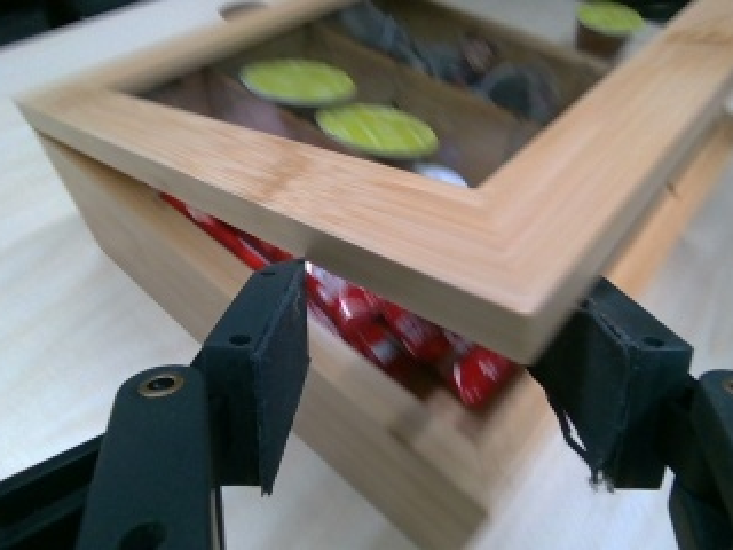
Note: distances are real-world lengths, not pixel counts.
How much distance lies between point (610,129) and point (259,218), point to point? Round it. 0.09 m
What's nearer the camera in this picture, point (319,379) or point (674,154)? point (674,154)
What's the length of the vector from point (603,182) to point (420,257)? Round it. 0.04 m
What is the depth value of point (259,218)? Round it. 0.12 m
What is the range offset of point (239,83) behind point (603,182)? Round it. 0.14 m
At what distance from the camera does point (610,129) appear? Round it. 0.12 m
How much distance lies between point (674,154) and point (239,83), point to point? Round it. 0.19 m
